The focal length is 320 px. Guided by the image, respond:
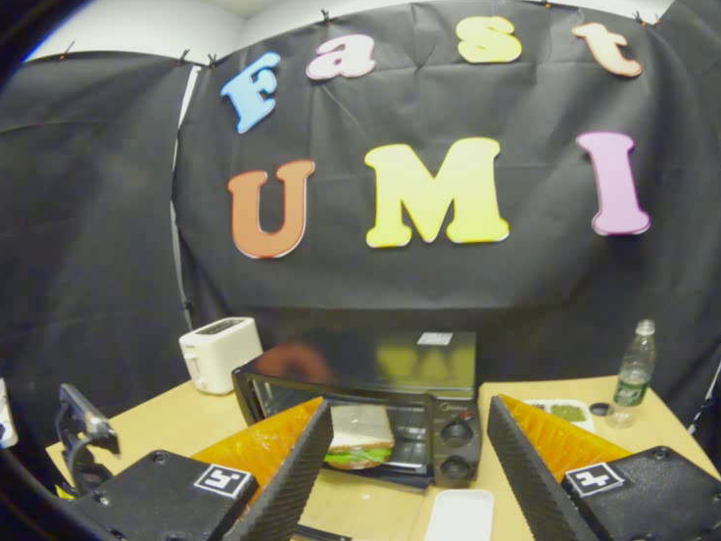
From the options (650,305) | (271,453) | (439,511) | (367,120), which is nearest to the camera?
(271,453)

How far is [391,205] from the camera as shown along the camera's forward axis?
0.78m

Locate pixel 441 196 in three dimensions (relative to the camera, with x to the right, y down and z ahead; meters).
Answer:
(0.195, -0.209, 0.738)

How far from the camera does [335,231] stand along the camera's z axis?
829 mm

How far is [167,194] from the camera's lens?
2.926ft

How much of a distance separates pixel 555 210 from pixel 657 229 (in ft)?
1.00

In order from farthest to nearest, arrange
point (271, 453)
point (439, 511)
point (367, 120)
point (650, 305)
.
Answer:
point (367, 120) → point (650, 305) → point (439, 511) → point (271, 453)

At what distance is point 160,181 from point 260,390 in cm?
85.7

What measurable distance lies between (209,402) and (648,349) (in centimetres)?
96.5

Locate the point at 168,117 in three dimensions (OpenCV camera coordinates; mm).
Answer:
(-714, -614, 837)

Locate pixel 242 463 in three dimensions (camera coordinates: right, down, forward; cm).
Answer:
(-4.3, 7.2, 8.1)

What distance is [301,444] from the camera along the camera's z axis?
100 millimetres

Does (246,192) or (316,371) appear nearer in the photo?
(316,371)

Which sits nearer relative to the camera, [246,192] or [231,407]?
[231,407]

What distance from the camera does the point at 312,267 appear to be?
855 millimetres

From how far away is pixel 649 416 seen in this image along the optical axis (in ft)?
1.11

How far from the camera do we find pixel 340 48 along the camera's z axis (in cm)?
78.0

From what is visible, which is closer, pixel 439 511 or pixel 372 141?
pixel 439 511

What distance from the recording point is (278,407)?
488 mm

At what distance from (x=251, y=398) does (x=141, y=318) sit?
2.091 ft

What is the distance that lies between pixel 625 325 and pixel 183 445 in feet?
3.54

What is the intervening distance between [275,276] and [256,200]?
25.8 centimetres

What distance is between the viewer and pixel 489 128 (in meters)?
0.68
